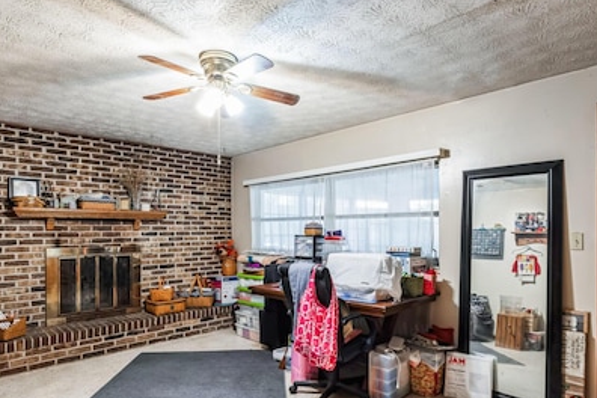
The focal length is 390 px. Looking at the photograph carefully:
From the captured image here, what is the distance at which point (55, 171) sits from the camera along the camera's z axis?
165 inches

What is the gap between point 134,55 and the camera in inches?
94.2

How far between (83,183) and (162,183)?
88 cm

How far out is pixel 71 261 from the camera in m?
4.22

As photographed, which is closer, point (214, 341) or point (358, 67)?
point (358, 67)

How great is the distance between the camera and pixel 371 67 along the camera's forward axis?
2.59 meters

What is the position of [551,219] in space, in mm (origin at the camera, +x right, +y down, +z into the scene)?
(1712, 146, 2660)

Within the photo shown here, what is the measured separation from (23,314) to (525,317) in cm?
452

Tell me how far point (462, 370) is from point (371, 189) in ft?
5.97

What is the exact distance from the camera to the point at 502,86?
295 centimetres

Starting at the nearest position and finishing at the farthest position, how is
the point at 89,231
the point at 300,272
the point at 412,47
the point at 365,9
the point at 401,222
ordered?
the point at 365,9 → the point at 412,47 → the point at 300,272 → the point at 401,222 → the point at 89,231

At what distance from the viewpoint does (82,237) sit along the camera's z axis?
430 centimetres

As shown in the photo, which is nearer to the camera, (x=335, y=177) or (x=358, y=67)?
(x=358, y=67)

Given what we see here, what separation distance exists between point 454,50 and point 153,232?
386 centimetres

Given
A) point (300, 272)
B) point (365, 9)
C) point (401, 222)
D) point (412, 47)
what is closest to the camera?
point (365, 9)

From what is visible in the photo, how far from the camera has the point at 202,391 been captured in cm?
304

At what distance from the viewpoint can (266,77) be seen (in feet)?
9.04

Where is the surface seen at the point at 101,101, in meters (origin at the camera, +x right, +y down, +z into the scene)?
(-1.59, -0.77, 3.26)

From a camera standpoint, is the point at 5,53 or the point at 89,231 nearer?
the point at 5,53

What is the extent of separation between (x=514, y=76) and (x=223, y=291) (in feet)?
12.5

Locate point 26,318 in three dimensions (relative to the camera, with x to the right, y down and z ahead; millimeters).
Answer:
(-2726, 1213, 3898)

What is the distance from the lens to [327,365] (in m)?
2.64

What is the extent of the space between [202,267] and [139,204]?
120cm
